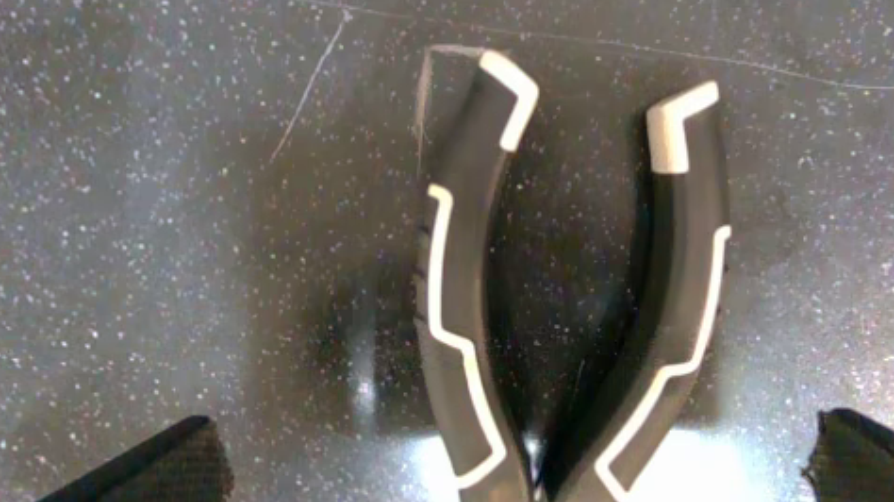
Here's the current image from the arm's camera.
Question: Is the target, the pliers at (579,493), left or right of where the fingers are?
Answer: Right, that's it.

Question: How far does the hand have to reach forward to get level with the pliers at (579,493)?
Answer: That'd be 11 mm.

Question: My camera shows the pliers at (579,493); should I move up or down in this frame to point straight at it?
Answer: Down from the camera's view.

